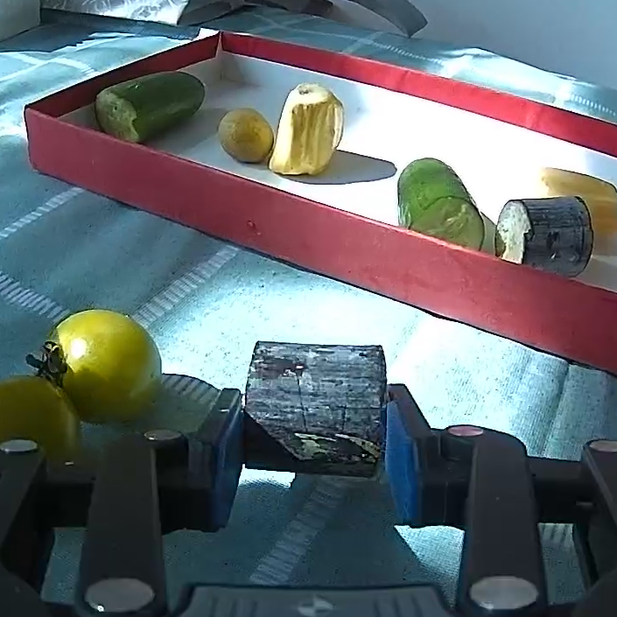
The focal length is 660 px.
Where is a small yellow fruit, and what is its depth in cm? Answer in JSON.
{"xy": [248, 138], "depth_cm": 32.6}
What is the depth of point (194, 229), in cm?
28.3
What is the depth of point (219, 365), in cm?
21.6
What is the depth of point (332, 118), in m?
0.324
